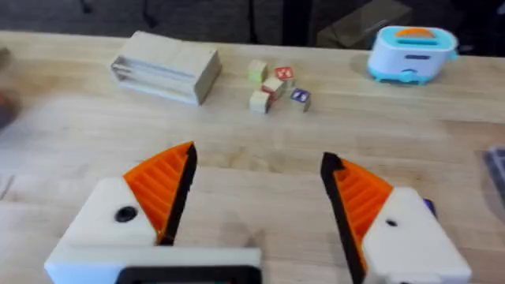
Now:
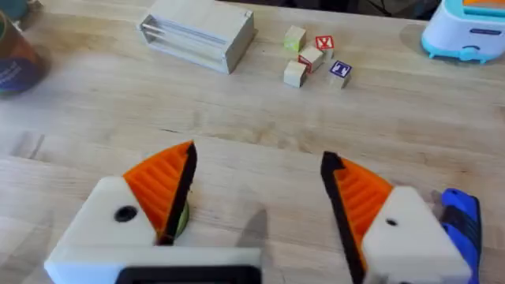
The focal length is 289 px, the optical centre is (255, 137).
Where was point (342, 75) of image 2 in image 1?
[303, 100]
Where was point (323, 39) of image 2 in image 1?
[282, 70]
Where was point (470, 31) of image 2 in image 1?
[405, 57]
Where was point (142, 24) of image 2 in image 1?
[112, 64]
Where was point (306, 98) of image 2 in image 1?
[272, 122]
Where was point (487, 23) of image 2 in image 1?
[417, 49]
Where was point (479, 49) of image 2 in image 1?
[416, 72]
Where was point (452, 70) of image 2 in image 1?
[397, 91]
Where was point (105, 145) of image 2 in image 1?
[78, 181]
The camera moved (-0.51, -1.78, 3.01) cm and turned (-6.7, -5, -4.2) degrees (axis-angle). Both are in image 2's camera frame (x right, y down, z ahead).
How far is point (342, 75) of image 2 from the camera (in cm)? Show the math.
Match in image 1: (303, 100)
Lens distortion: small
Corrected for the turn = (303, 100) rotated by (6.7, 5, 4.2) degrees = (335, 69)
Disparity in x = 335 - 342 = -7 px, too small to triangulate
Depth by eye ~ 47.4 cm
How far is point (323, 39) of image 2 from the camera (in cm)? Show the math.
Match in image 1: (282, 70)
Lens distortion: small
Corrected for the turn = (282, 70) rotated by (6.7, 5, 4.2) degrees = (316, 35)
Disparity in x = 316 - 323 = -7 px, too small to triangulate
Depth by eye ~ 50.9 cm
